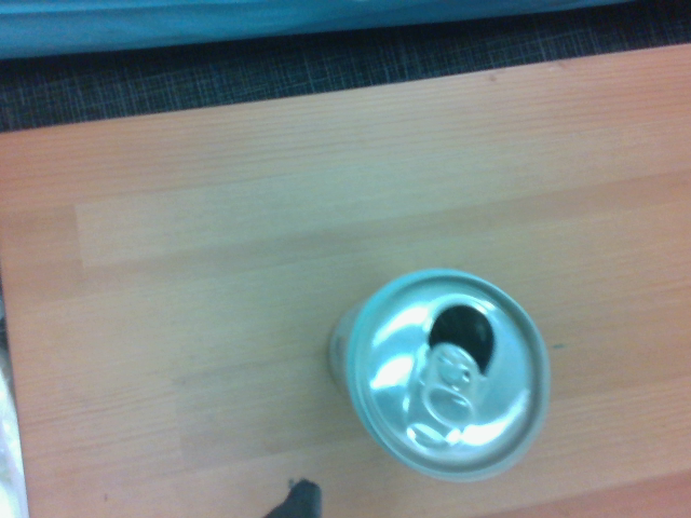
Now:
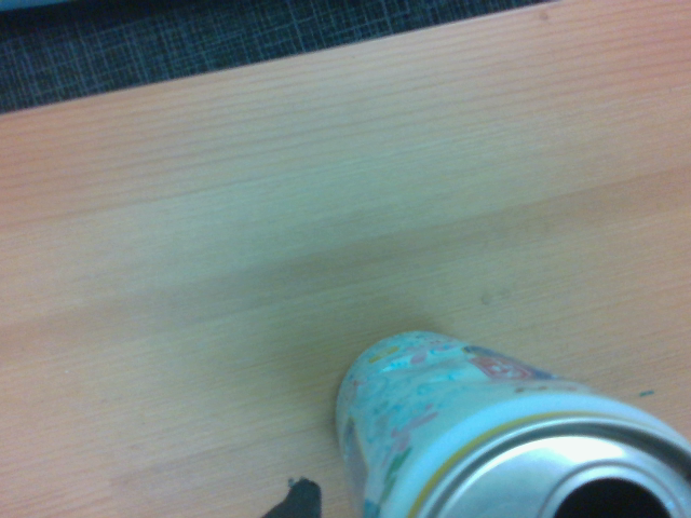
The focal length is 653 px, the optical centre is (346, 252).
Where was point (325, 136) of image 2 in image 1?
[338, 150]
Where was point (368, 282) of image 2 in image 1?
[362, 252]
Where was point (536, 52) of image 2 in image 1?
[486, 102]
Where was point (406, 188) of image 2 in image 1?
[392, 189]
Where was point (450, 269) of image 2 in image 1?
[421, 247]
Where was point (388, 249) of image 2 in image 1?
[377, 230]
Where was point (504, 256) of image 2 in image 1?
[459, 240]
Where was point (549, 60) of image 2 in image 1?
[495, 108]
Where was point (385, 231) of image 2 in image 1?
[376, 218]
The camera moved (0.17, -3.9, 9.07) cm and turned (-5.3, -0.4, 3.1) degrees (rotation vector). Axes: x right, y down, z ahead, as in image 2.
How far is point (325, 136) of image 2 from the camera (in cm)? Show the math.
Same point in image 1: (338, 150)
Lens distortion: small
Without the rotation = (338, 150) rotated by (5.3, 0.4, -3.1) degrees = (335, 88)
Parallax in y = 88 − 136 = -48 px
Pixels from centre = 88 − 252 = -164 px
Depth = (focal length × move down − pixels from centre × move ahead) / parallax = (653 × (-3.9) − (-164) × 9.07) / (-48) = (-2546.7 − (-1487.48)) / (-48) = -1059.22 / (-48) = 22.1 cm
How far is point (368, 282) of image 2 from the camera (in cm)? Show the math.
Same point in image 1: (362, 252)
Lens distortion: small
Without the rotation = (362, 252) rotated by (5.3, 0.4, -3.1) degrees = (365, 190)
Parallax in y = 190 − 282 = -92 px
Pixels from centre = 190 − 252 = -62 px
Depth = (focal length × move down − pixels from centre × move ahead) / parallax = (653 × (-3.9) − (-62) × 9.07) / (-92) = (-2546.7 − (-562.34)) / (-92) = -1984.36 / (-92) = 21.6 cm
